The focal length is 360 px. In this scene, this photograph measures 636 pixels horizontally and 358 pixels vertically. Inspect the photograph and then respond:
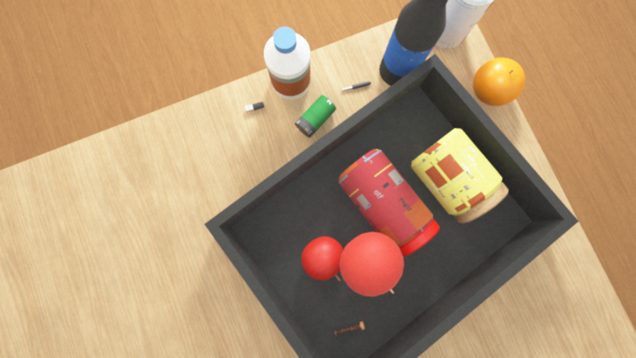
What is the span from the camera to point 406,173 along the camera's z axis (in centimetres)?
56.7

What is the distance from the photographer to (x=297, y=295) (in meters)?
0.54

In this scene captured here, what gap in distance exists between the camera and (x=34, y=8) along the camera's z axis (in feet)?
4.19

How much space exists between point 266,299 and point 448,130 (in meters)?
0.38

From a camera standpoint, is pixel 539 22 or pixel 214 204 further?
pixel 539 22

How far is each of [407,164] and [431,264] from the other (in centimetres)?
15.6

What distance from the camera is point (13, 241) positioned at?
1.796 ft

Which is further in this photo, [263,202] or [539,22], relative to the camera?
[539,22]

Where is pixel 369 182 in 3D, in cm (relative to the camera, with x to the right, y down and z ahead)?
(6.9, 0.5, 48.8)

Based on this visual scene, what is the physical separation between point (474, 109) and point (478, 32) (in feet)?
0.61

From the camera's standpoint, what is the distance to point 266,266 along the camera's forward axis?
21.39 inches

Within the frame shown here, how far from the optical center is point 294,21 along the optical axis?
128.3cm

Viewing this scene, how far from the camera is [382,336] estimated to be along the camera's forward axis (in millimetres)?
530

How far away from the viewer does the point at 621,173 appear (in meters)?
1.21

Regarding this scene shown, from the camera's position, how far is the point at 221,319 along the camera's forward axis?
53.4cm

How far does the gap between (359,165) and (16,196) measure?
524mm

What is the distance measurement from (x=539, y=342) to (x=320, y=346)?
0.32 meters

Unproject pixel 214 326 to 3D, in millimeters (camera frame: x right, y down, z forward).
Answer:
(-152, 216, 533)

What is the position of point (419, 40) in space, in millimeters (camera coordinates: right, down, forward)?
(126, -172, 451)

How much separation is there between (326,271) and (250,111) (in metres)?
0.28

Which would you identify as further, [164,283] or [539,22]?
[539,22]
